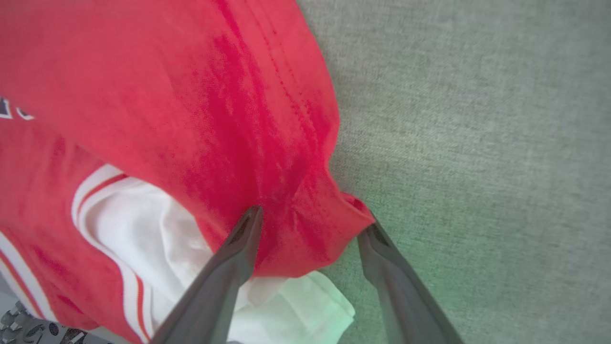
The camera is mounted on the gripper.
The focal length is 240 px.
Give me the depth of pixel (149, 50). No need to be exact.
about 10 cm
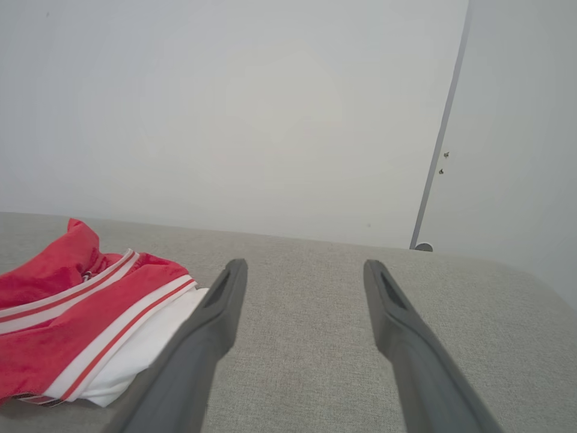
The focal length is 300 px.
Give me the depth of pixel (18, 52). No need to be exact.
about 61 cm
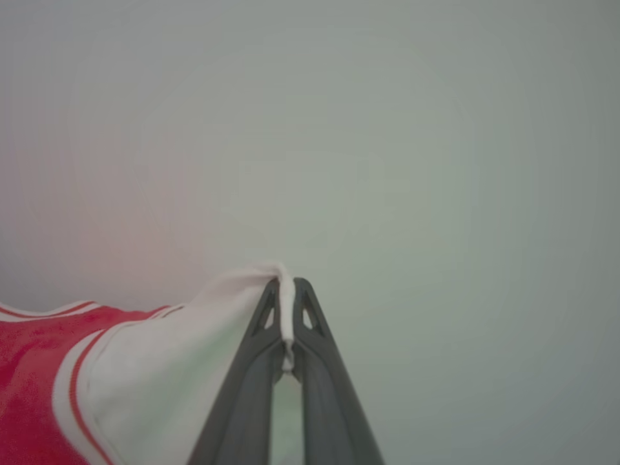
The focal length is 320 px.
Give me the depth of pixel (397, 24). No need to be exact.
about 16 cm
